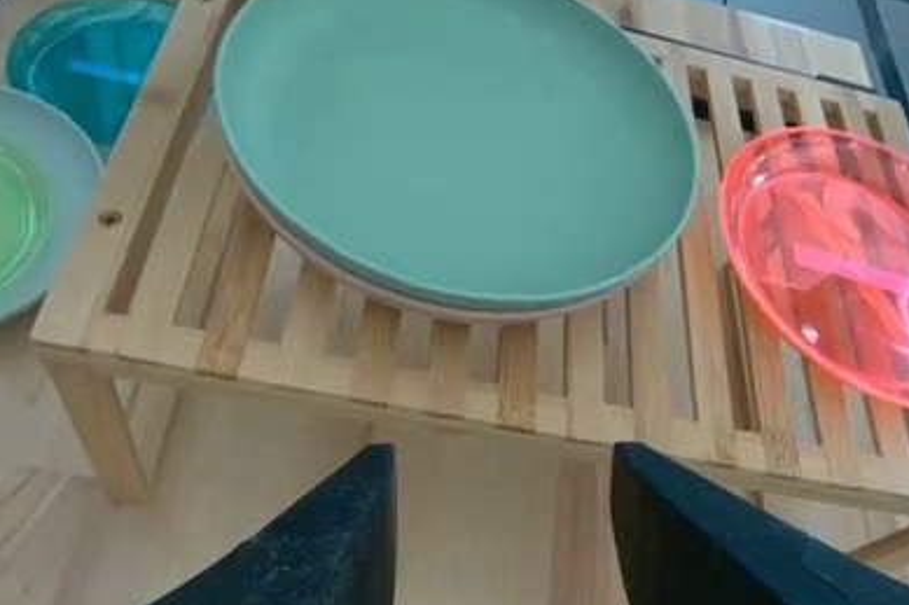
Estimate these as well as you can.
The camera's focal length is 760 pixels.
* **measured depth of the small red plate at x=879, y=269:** 13.3 inches.
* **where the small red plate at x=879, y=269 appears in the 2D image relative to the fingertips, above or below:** Above.
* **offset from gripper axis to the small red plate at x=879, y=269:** 7.4 inches to the right, 1.3 inches down.
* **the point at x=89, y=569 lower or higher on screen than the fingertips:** Lower.
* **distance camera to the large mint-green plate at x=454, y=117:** 11.3 inches.
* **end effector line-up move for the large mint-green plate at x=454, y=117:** 0.2 inches to the left, 1.3 inches up.
